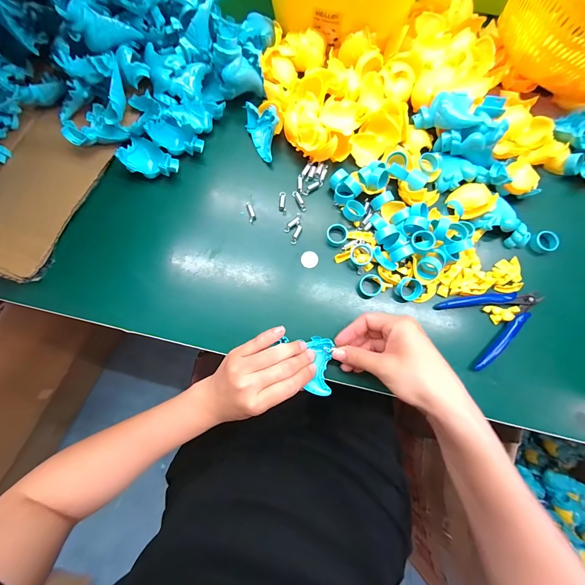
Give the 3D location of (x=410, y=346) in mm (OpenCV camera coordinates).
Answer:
(103, 47, 241)

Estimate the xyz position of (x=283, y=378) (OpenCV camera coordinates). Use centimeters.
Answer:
(-0.9, 8.2, 26.3)

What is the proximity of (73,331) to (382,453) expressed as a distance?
2.660 ft

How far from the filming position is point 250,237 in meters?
0.339

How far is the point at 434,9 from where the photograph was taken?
37.7 cm

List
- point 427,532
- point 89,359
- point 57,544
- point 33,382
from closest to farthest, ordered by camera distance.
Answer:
1. point 57,544
2. point 427,532
3. point 33,382
4. point 89,359

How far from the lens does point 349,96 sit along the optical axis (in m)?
0.345

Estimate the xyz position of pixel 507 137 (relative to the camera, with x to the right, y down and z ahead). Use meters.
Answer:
(0.278, -0.200, 0.354)

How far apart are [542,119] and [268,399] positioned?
0.482 m

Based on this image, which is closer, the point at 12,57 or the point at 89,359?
the point at 12,57

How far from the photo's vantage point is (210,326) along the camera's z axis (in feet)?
1.086

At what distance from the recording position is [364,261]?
1.032 feet

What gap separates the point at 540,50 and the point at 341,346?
0.401 metres

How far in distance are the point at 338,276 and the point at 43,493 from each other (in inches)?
14.58

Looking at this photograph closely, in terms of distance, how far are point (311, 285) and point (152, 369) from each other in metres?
0.938

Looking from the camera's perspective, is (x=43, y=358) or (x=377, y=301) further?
(x=43, y=358)

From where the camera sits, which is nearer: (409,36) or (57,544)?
(57,544)

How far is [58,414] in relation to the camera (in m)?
0.802

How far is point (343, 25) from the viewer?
1.172 feet

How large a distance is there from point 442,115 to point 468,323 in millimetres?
249

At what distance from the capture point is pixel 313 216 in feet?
1.136

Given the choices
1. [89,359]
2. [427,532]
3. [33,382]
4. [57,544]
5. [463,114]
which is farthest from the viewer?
[89,359]

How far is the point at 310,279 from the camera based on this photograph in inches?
12.96
